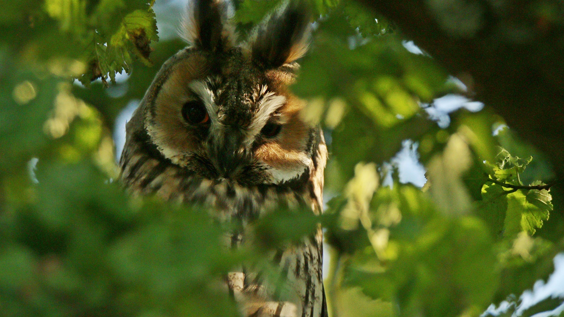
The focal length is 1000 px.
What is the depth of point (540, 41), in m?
0.413
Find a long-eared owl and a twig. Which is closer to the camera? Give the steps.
Long-eared owl: pixel (241, 154), depth: about 67.2 cm
Twig: pixel (518, 187), depth: about 55.5 cm
Depths: 55.5 < 67.2
Closer: twig
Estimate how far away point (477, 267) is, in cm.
39.3
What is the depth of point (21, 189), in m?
0.382
